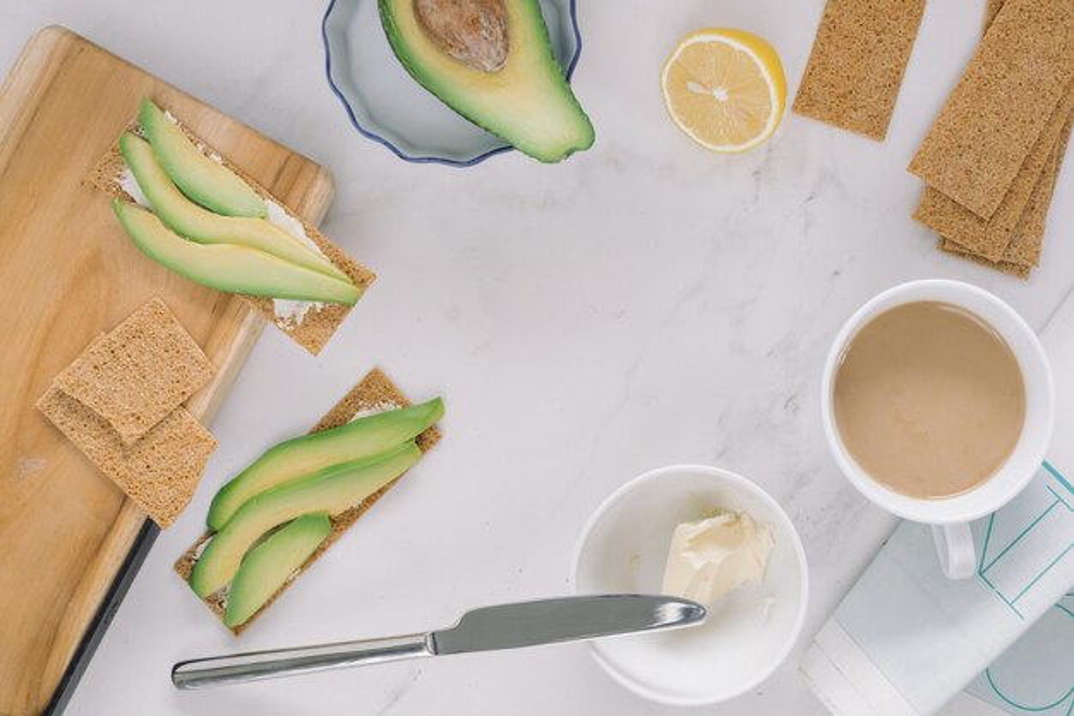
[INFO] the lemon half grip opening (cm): 5.2
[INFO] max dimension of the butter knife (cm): 21.3
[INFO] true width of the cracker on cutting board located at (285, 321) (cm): 4.1
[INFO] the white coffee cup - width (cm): 8.9
